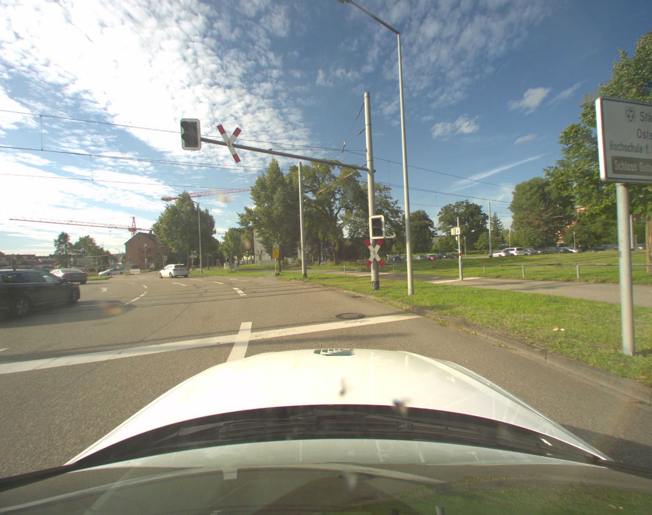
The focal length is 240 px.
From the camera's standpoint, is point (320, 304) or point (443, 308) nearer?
point (443, 308)

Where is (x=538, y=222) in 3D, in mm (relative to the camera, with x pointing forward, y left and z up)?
(70572, -60171, 9487)

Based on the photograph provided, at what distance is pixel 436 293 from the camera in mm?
8470

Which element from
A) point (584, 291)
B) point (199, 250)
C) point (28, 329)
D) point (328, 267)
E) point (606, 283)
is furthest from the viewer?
point (199, 250)

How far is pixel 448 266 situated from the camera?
90.1ft

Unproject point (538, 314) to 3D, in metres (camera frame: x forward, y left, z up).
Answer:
(5.39, -4.60, -1.28)

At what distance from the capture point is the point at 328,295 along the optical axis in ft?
33.1

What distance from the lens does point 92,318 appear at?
7105mm

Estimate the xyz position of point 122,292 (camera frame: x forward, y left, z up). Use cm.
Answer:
(1394, 1188, -204)

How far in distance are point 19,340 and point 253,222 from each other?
17.7 meters

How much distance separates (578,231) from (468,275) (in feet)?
243

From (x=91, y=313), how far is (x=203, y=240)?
33428mm

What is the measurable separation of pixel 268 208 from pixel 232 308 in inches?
660

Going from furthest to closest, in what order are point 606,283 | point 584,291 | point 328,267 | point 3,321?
point 328,267
point 606,283
point 584,291
point 3,321

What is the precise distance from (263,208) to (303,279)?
27.7 ft

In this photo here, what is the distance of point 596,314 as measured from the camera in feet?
17.2

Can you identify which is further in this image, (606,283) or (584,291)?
(606,283)

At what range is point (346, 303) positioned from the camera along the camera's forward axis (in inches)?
318

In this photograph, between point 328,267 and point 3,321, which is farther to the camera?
point 328,267

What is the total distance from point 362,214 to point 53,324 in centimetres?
3445

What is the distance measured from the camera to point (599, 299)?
6689mm

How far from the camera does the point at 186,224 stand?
33.9 m

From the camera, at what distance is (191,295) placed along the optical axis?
11.6 m
